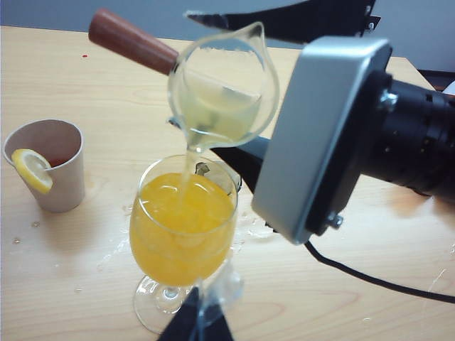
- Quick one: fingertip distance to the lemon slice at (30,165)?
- Around 277 mm
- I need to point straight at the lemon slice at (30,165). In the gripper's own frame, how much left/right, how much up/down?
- Left: 181 mm; down: 62 mm
